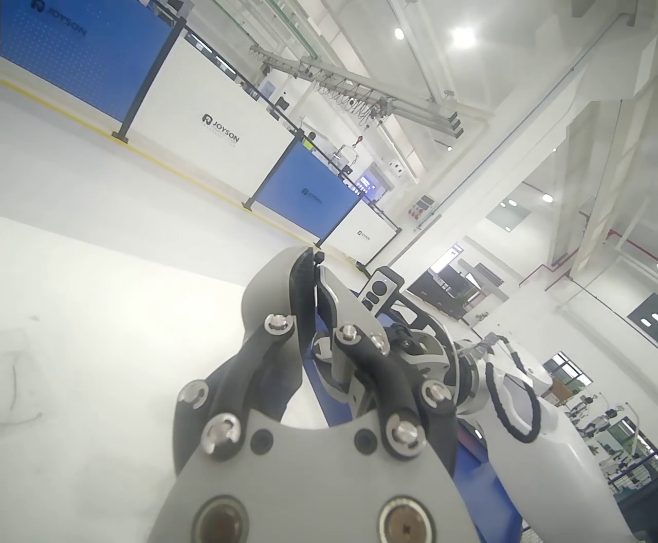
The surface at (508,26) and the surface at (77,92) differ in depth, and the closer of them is the surface at (77,92).
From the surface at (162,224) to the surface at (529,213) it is 7.6 m.
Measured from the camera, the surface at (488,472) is 0.5 m away.
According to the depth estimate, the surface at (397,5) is 3.2 m from the camera.
